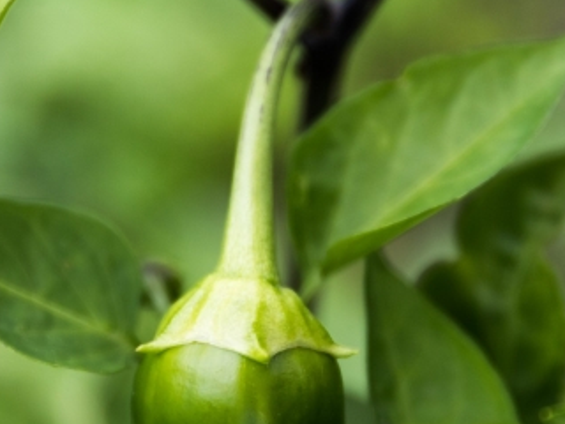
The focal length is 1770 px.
the broad green leaf at <421, 142> distance to camera: 21.0 cm
the green unripe fruit at <244, 361> camera range: 18.6 cm
farther target (the point at <491, 255>, the fruit stem at <260, 159>): the point at <491, 255>
